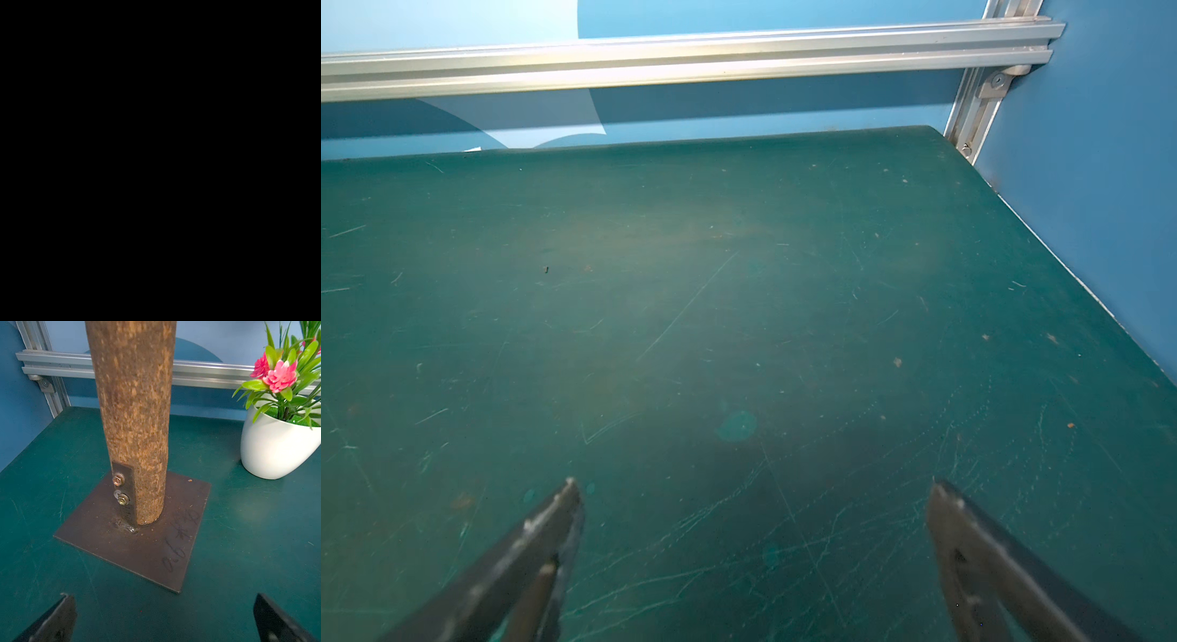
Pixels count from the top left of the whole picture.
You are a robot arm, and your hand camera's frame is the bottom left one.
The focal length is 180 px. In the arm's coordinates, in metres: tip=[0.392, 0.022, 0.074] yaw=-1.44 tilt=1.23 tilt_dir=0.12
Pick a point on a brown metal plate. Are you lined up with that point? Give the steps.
Brown metal plate: pixel (141, 532)
Going straight down, the gripper lands at: (163, 615)
Offset right in the picture ≈ -0.023 m
Offset up in the picture ≈ 0.070 m
Picture right, in the arm's axes = (cos(yaw), sin(yaw)) = (cos(-1.44), sin(-1.44)) = (0.130, -0.991)
Picture up, in the arm's axes = (-sin(yaw), cos(yaw)) = (0.991, 0.130)
Move = offset right × picture right + offset up × picture up = -0.023 × (0.130, -0.991) + 0.070 × (0.991, 0.130) = (0.066, 0.032) m
Goal = tip + move = (0.392, 0.022) + (0.066, 0.032) = (0.458, 0.054) m
Distance to move = √(0.066² + 0.032²) = 0.073 m
Lined up (within 0.02 m)? 0.073 ≥ 0.02, so no
